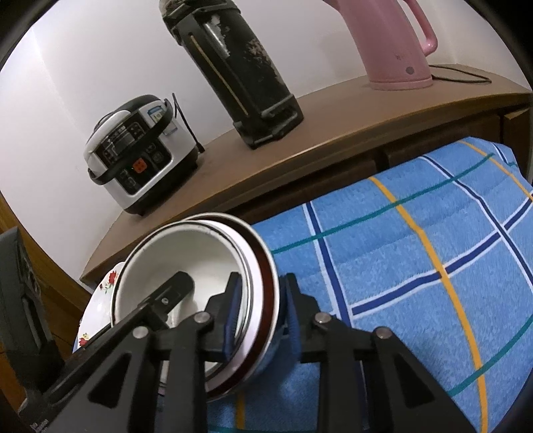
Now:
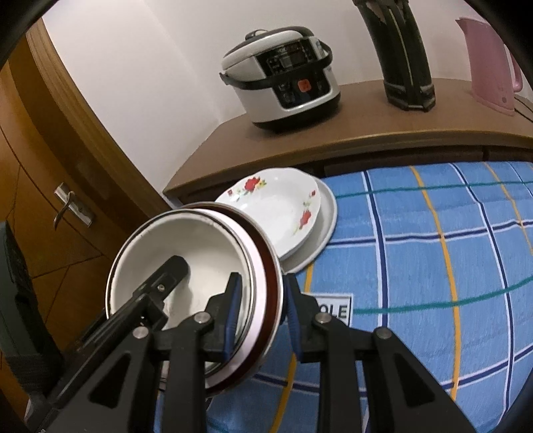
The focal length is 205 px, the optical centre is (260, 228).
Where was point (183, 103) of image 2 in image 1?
[91, 187]
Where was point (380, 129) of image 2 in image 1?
[204, 192]
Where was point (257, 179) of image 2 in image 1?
[115, 272]
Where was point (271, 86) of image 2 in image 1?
[114, 176]
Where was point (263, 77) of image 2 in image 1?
[105, 169]
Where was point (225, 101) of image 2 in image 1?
hidden
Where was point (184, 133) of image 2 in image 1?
[94, 218]
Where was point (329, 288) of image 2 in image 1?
hidden
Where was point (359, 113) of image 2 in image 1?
[206, 172]
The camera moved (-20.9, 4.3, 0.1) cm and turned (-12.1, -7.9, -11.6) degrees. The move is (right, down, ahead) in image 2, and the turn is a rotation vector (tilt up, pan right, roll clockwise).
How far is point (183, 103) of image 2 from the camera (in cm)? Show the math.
Same point in image 1: (91, 187)
Lens distortion: too large to triangulate
Estimated depth ~ 52.9 cm
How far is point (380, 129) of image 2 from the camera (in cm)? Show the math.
Same point in image 1: (204, 192)
Lens distortion: too large to triangulate
Estimated depth ~ 25.0 cm
